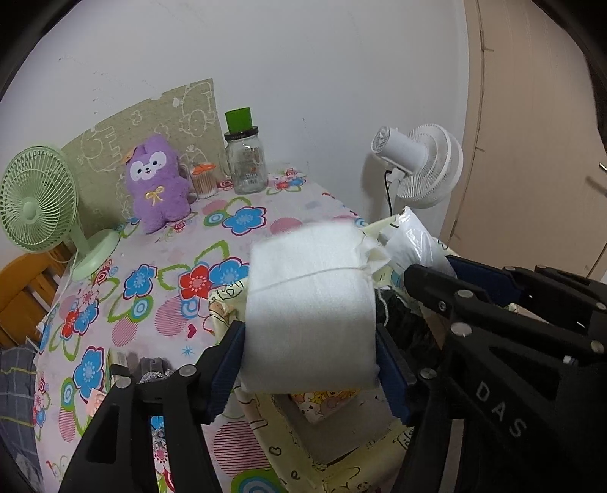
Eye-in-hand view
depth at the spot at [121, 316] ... 26.4 cm
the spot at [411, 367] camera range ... 7.5 cm
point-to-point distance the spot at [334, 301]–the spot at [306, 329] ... 1.7 cm
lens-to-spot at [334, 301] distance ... 10.0 cm
